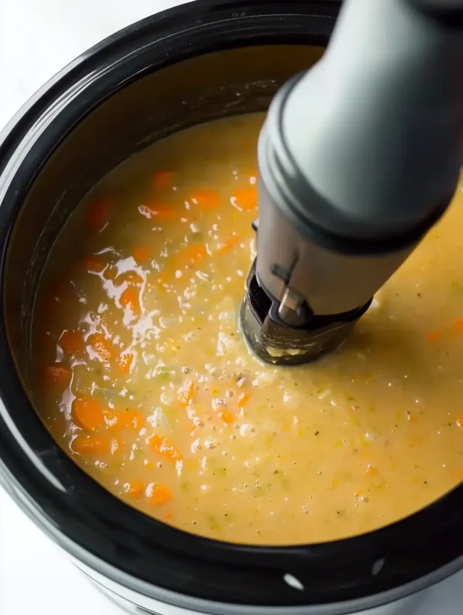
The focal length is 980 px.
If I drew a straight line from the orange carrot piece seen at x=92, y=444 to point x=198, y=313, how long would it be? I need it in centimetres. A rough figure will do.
~9 cm
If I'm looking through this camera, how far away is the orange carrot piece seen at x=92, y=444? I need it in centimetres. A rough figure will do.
Somewhere near 49 cm.
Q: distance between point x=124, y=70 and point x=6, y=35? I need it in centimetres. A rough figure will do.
Estimated: 16 cm.
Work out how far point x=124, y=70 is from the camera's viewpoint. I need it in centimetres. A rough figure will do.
Estimated at 49 cm.
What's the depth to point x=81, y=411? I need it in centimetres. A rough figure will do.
Close to 50 cm.
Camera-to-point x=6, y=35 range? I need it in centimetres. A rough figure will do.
Estimated at 61 cm.
